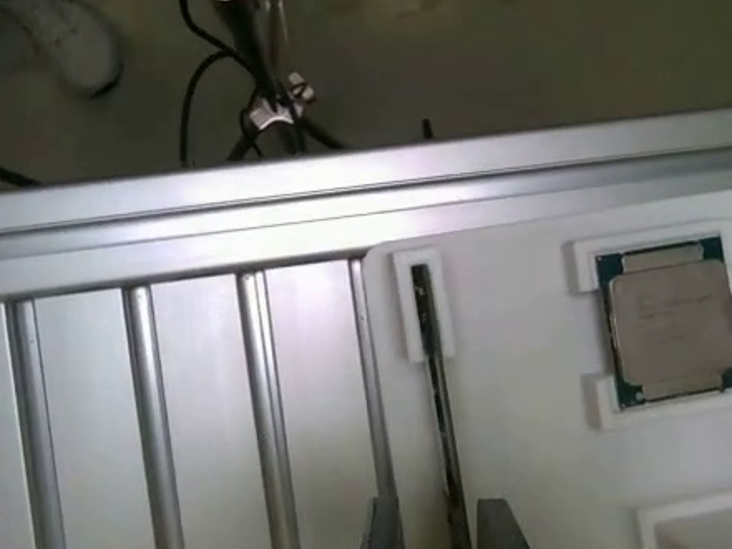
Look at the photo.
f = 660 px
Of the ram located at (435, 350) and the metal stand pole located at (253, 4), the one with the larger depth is the metal stand pole.
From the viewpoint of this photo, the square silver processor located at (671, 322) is 0.215m away.
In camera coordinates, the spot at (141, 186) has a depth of 0.231m.
